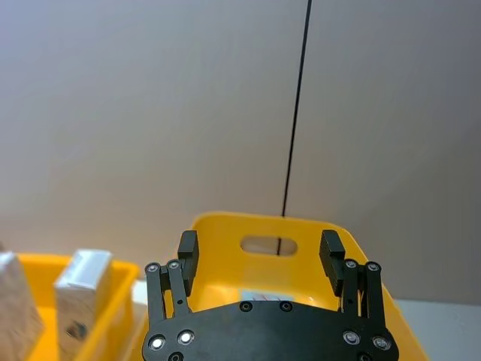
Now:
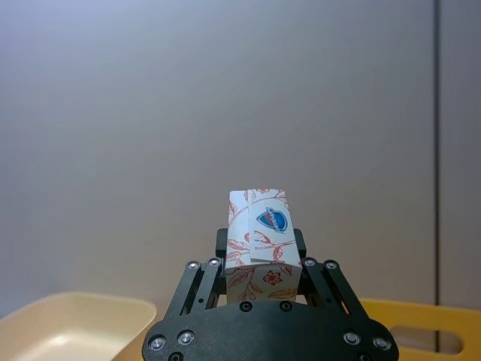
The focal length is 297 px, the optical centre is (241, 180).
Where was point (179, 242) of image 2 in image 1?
[25, 148]
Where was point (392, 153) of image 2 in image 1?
[262, 68]
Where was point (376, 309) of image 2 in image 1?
[232, 220]
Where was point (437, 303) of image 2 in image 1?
[283, 214]
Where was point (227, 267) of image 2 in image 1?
moved
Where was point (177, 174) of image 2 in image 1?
[18, 61]
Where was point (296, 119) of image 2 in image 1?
[168, 14]
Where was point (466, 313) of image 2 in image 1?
[303, 223]
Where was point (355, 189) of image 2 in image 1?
[223, 102]
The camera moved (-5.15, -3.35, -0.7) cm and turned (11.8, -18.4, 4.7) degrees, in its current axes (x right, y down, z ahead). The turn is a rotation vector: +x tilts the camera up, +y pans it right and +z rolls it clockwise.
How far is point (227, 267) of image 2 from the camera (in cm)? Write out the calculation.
Match in image 1: it moved, so can't triangulate
Estimated depth ~ 14.0 cm
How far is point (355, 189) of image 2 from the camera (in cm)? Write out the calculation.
Match in image 1: (223, 102)
Lens distortion: small
Corrected for the turn = (223, 102) rotated by (-11.8, 18.4, -4.7) degrees = (316, 162)
Disparity in x = 316 - 355 = -39 px
Pixels from centre = 316 - 241 = 75 px
Depth = (focal length * move right - pixels from centre * move ahead) / disparity = (297 * (-5.15) - 75 * (-0.7)) / (-39) = (-1529.55 - (-52.5)) / (-39) = -1477.05 / (-39) = 37.9 cm
